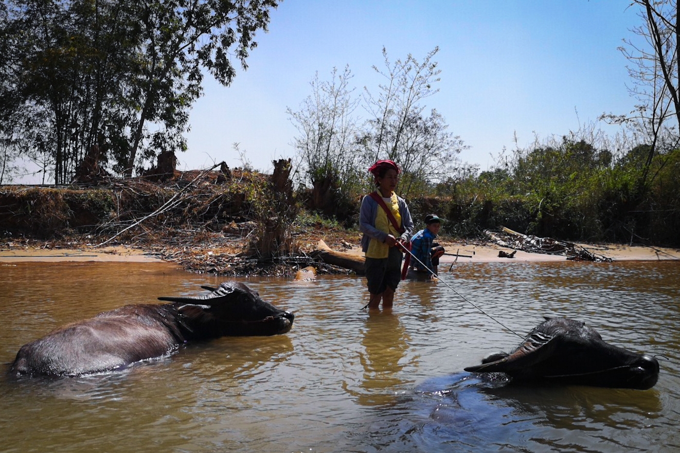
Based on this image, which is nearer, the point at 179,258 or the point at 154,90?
the point at 179,258

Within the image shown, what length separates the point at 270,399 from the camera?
3.39m

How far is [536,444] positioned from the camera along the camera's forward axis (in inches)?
108

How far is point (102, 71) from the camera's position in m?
15.5

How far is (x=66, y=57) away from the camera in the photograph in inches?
563

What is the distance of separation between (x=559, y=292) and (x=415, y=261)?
7.43 ft

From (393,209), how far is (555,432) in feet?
11.3

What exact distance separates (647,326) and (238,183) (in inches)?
393

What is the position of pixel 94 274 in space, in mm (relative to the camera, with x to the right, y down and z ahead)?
(-4015, 782, 8547)

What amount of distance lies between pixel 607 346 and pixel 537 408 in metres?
0.72

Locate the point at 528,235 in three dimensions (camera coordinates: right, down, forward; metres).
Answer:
(5.26, 0.24, 14.64)

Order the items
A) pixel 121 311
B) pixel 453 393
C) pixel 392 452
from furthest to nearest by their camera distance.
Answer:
pixel 121 311, pixel 453 393, pixel 392 452

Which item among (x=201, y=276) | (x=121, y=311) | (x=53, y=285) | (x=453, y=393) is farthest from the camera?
(x=201, y=276)

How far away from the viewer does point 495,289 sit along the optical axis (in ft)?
25.8

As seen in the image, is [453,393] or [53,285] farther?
[53,285]

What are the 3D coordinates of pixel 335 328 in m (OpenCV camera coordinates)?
(-0.04, 1.05, 5.38)

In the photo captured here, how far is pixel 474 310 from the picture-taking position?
21.0 ft

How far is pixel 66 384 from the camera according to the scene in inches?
137

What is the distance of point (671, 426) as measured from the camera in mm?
2967

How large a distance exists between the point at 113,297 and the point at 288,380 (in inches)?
148

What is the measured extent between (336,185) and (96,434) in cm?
1268

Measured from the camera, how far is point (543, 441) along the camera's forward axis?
2781 mm
